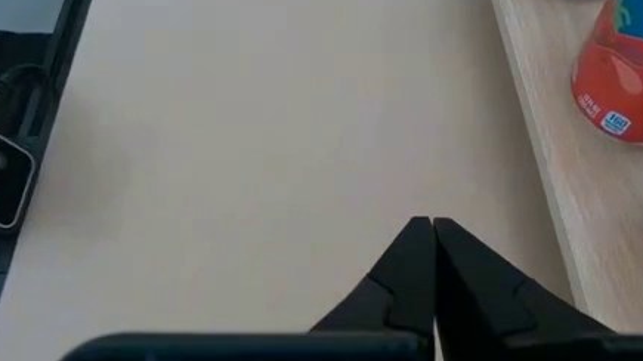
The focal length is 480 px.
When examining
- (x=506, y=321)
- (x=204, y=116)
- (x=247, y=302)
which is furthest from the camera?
(x=204, y=116)

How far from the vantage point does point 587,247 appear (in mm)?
196

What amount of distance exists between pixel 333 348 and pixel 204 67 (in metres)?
0.301

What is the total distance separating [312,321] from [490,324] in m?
0.187

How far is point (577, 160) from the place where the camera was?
0.212 m

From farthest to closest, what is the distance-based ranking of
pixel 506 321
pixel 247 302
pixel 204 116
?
pixel 204 116 → pixel 247 302 → pixel 506 321

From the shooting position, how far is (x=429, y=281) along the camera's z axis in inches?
2.87

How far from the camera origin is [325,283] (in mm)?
247

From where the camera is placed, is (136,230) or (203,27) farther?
(203,27)

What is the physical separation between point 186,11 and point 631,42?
276 mm

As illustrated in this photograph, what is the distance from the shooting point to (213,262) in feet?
0.851

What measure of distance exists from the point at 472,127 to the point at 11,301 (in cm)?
25.8

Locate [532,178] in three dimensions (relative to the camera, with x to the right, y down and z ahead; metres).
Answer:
(0.119, -0.001, 0.257)

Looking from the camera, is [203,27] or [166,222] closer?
[166,222]

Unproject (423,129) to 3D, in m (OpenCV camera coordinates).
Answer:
(0.061, -0.030, 0.279)

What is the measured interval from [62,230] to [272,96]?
0.134m

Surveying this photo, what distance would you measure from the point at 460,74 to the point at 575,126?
9.2 centimetres

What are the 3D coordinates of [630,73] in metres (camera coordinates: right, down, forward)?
(0.124, -0.043, 0.176)

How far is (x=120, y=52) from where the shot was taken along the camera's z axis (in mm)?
326

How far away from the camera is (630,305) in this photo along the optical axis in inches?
7.23

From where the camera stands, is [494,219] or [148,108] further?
[148,108]

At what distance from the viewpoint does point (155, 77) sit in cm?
31.4

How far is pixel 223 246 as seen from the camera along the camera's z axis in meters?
0.262
